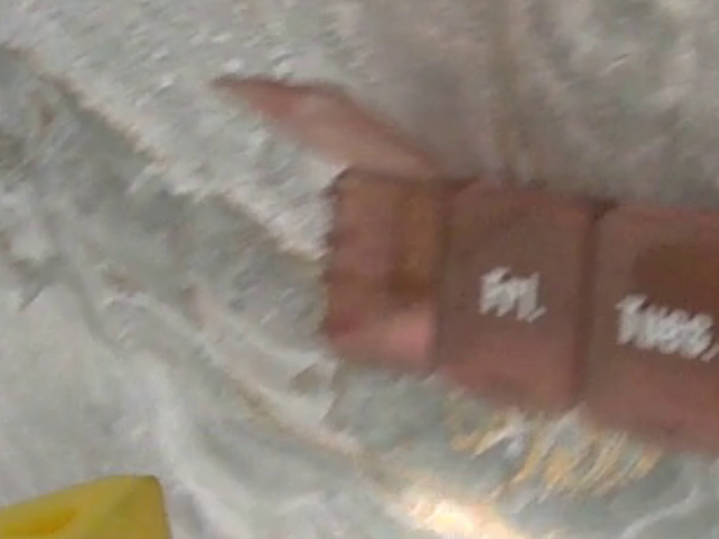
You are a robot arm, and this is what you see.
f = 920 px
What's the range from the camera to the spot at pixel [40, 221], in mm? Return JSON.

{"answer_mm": 270}

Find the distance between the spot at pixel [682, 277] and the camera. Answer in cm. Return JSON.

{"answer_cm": 14.7}

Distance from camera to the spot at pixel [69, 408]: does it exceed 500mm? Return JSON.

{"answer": false}

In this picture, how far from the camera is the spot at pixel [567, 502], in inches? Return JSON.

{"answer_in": 7.5}

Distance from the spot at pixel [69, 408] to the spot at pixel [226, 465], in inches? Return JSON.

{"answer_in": 2.3}

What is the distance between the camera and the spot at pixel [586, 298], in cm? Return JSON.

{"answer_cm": 15.6}

